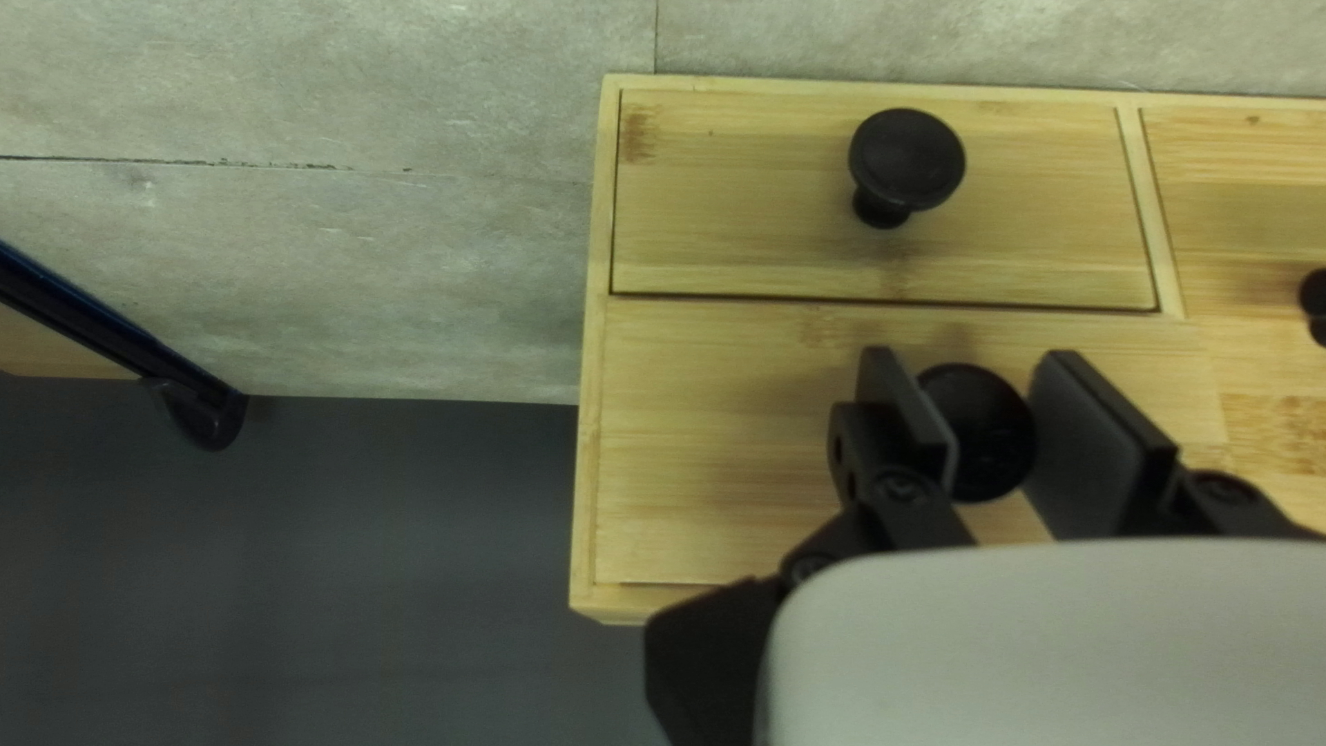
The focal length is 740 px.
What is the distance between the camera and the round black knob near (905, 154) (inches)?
7.4 inches.
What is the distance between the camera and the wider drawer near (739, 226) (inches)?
8.3 inches.
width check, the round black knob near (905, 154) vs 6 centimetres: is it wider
No.
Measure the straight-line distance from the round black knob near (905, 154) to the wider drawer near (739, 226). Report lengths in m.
0.047 metres.
